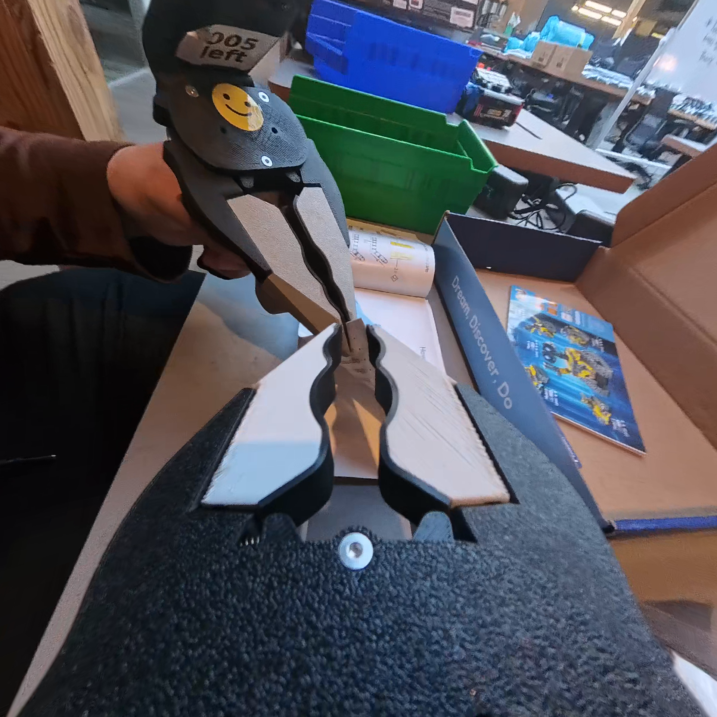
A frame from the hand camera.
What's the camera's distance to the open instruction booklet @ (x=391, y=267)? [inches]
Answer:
11.9 inches.
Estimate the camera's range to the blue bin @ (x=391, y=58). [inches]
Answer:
21.3 inches.
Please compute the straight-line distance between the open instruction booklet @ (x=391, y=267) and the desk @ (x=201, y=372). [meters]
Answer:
0.197 meters.
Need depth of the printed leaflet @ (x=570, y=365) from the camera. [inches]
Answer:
12.0 inches.
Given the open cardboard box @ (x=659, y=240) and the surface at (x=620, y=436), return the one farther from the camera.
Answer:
The open cardboard box @ (x=659, y=240).
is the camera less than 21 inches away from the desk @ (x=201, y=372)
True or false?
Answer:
True.
